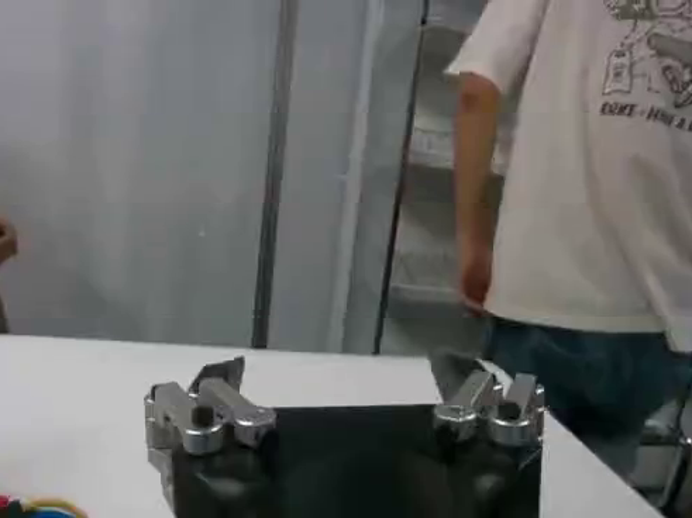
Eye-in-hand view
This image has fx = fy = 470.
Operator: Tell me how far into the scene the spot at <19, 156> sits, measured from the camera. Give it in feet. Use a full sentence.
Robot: Measured from the camera, the spot at <19, 156> is 5.3 ft away.
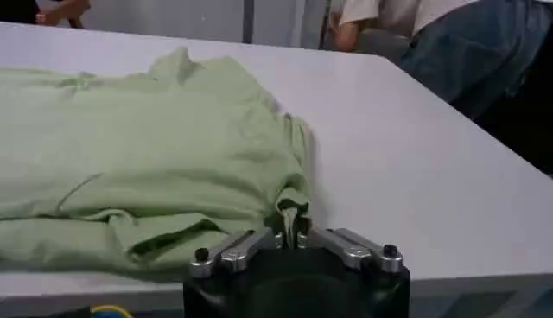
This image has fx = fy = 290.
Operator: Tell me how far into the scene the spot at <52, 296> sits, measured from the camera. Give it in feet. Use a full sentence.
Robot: Measured from the camera, the spot at <52, 296> is 0.6 ft away.
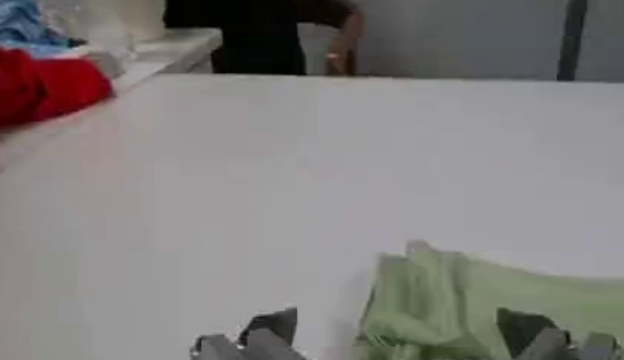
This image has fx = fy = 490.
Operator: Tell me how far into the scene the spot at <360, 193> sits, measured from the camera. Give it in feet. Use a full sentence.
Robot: Measured from the camera, the spot at <360, 193> is 1.3 ft away.
